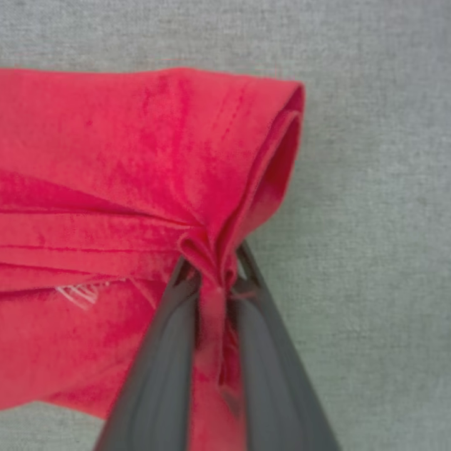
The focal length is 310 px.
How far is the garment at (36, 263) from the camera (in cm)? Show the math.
Actual size ≈ 13.5 cm
Edges: (19, 404), (60, 73)
Apparent size = √((60 − 19)² + (404 − 73)²) = 334 px
Depth = focal length × actual size / apparent size = 310 × 13.5 / 334 = 12.5 cm
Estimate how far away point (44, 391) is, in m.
0.120
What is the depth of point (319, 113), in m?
0.127
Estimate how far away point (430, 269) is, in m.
0.132
